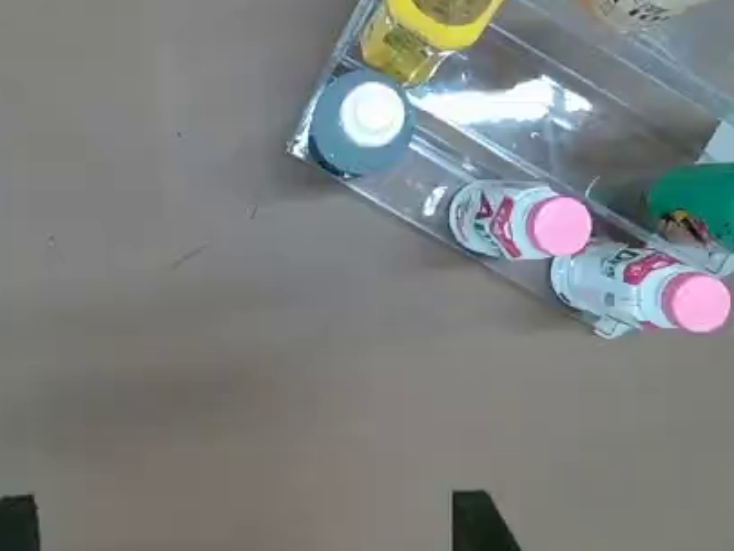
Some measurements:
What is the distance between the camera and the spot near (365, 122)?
16.9 inches.
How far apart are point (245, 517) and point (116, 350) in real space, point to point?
8.0 inches.
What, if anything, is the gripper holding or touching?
The gripper is not holding or touching anything.
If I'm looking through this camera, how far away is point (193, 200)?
25.1 inches.
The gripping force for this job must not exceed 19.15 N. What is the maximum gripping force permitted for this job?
19.15 N
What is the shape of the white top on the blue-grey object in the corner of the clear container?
The white top is round.
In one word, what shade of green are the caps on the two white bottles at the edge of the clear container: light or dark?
Pink
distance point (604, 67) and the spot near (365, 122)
10.5 inches.
